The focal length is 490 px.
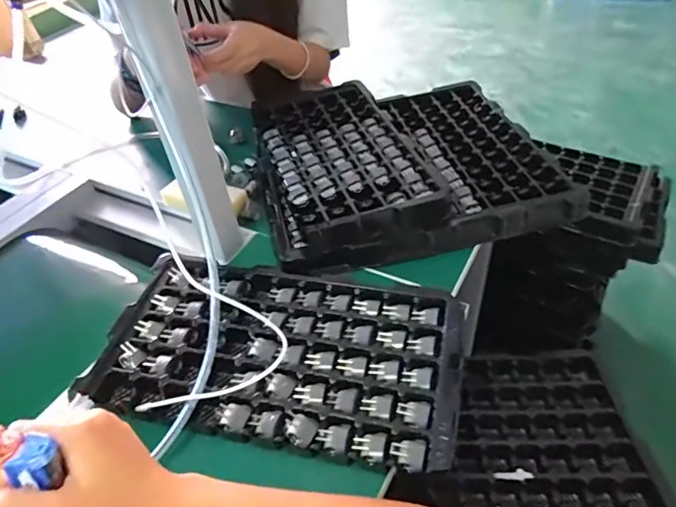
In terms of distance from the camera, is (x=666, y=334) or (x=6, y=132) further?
(x=666, y=334)

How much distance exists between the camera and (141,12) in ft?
1.405

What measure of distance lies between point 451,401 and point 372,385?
7.5 centimetres

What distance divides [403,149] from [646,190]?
0.411 meters

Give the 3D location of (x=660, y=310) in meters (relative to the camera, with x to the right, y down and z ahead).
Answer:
(0.894, 0.159, 1.362)

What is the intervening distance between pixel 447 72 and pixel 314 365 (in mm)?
2428

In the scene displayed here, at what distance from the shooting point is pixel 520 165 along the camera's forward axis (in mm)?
690

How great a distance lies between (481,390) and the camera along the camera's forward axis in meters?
0.612

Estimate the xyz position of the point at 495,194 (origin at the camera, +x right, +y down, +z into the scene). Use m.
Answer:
(0.210, -0.078, 0.652)

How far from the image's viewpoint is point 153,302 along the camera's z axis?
1.802ft

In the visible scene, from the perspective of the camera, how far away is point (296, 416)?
1.438 feet

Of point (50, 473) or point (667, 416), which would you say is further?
point (667, 416)

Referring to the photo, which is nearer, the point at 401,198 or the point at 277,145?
the point at 401,198

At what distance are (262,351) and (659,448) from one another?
118.5cm

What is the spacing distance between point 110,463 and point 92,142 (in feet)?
3.017

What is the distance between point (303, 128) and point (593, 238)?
1.563 feet

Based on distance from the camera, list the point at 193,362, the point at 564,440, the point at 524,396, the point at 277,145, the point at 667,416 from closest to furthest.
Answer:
the point at 193,362
the point at 564,440
the point at 524,396
the point at 277,145
the point at 667,416

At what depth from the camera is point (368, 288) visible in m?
0.545

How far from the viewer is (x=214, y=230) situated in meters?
0.586

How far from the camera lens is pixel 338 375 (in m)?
0.469

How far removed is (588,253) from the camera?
2.545 feet

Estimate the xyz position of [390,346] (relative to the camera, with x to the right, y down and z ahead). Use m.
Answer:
(0.053, 0.094, 0.491)

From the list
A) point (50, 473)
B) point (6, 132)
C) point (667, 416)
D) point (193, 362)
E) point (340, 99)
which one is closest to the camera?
point (50, 473)
